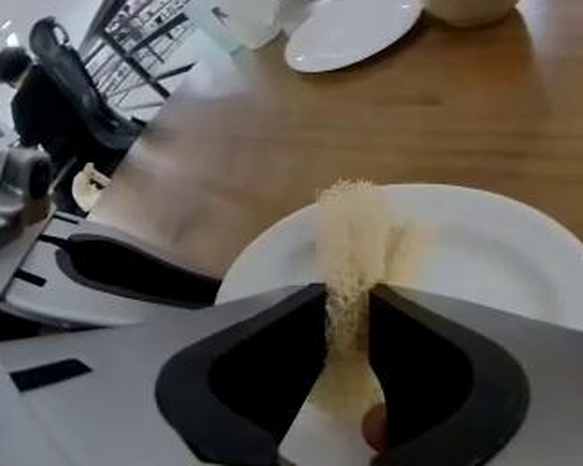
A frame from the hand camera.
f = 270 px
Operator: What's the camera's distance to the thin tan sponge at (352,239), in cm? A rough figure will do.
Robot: 11 centimeters
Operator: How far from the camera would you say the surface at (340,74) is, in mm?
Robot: 203 millimeters
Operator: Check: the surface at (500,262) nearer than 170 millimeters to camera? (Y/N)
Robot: Y
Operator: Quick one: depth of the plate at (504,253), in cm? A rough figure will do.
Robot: 9 centimeters
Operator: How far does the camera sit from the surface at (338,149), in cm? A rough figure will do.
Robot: 17 centimeters
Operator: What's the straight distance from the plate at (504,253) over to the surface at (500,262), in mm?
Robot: 4 millimeters
